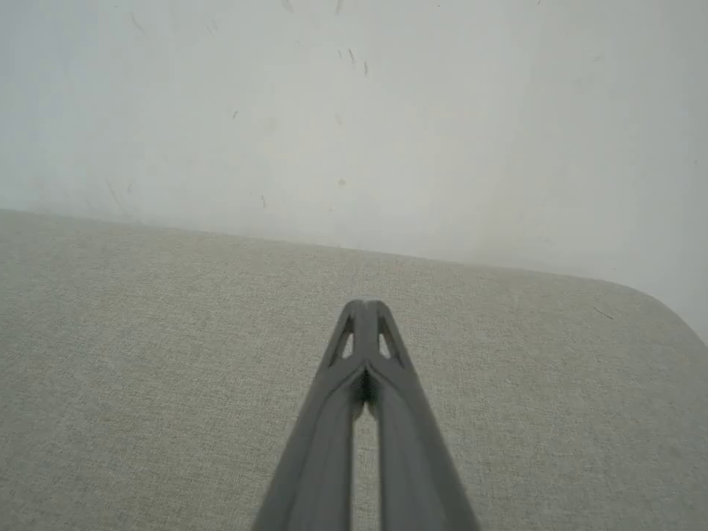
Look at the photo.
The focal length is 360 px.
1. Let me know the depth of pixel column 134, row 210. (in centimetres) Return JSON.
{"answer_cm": 63.7}
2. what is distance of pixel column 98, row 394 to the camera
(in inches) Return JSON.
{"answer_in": 9.8}
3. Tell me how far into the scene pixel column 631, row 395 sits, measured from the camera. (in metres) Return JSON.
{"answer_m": 0.286}
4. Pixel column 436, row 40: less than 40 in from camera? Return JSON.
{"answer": true}
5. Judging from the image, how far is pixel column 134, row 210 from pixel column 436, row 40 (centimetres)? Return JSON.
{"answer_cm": 54.8}
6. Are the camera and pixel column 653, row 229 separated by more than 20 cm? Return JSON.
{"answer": true}
